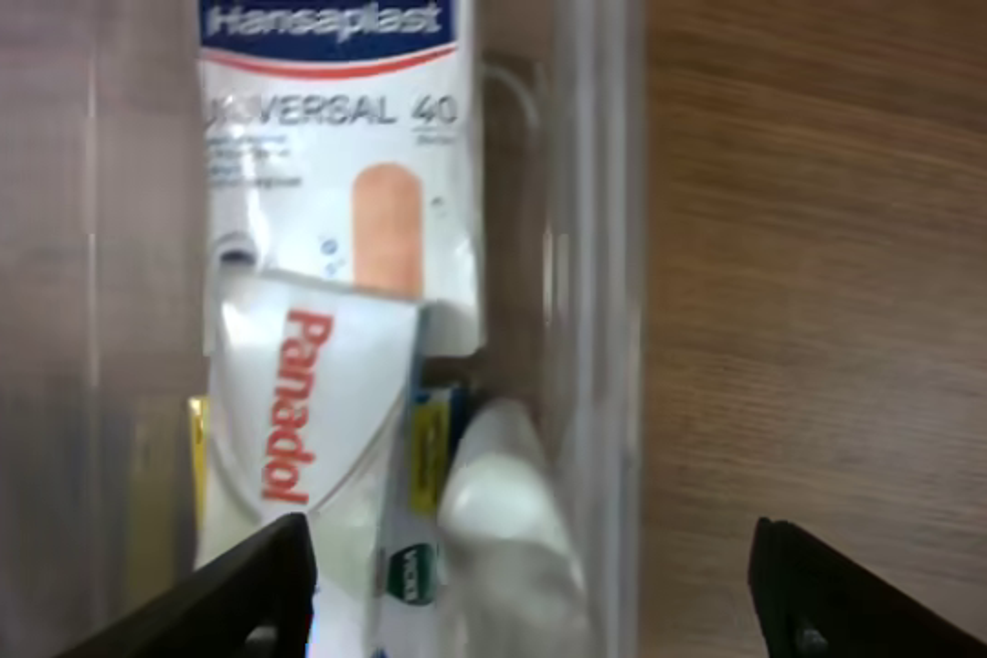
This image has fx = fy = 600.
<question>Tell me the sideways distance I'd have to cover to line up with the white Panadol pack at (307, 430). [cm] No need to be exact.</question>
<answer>It's 6 cm to the left.</answer>
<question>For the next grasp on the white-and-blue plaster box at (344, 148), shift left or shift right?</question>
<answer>The answer is left.</answer>
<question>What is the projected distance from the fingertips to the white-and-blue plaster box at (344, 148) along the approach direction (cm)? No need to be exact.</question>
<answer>Something like 9 cm.</answer>
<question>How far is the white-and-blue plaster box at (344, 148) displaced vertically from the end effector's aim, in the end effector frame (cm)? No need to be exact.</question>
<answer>It's 5 cm up.</answer>
